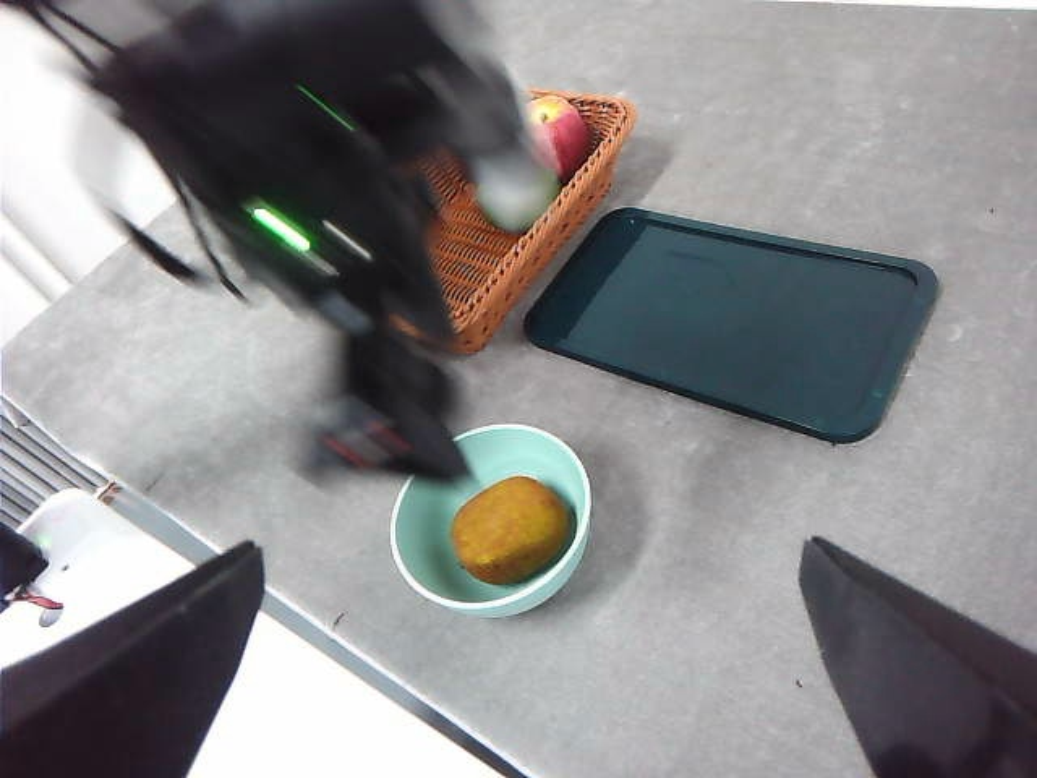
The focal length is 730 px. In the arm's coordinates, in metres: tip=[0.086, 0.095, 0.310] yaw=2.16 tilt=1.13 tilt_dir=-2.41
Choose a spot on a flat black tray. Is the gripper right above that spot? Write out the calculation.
Flat black tray: pixel (738, 315)
Where the gripper would land: below the image
Offset right in the image: about 0.075 m
Offset up in the image: about 0.339 m
Image right, in the arm's axes = (cos(yaw), sin(yaw)) = (cos(2.16), sin(2.16)) = (-0.556, 0.831)
Image up, in the arm's axes = (-sin(yaw), cos(yaw)) = (-0.831, -0.556)
Move = offset right * image right + offset up * image up = 0.075 * (-0.556, 0.831) + 0.339 * (-0.831, -0.556) = (-0.323, -0.126) m
New position = tip + move = (0.086, 0.095) + (-0.323, -0.126) = (-0.237, -0.031) m
Length of the move = sqrt((-0.323)^2 + (-0.126)^2) = 0.347 m
Lined up (within 0.02 m)? 0.347 >= 0.02, so no
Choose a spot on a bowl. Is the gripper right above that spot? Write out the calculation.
Bowl: pixel (425, 550)
Where the gripper would land: below the image
Offset right in the image: about -0.142 m
Offset up in the image: about 0.164 m
Image right, in the arm's axes = (cos(yaw), sin(yaw)) = (cos(2.16), sin(2.16)) = (-0.556, 0.831)
Image up, in the arm's axes = (-sin(yaw), cos(yaw)) = (-0.831, -0.556)
Move = offset right * image right + offset up * image up = -0.142 * (-0.556, 0.831) + 0.164 * (-0.831, -0.556) = (-0.057, -0.209) m
New position = tip + move = (0.086, 0.095) + (-0.057, -0.209) = (0.029, -0.114) m
Length of the move = sqrt((-0.057)^2 + (-0.209)^2) = 0.217 m
Lined up (within 0.02 m)? 0.217 >= 0.02, so no
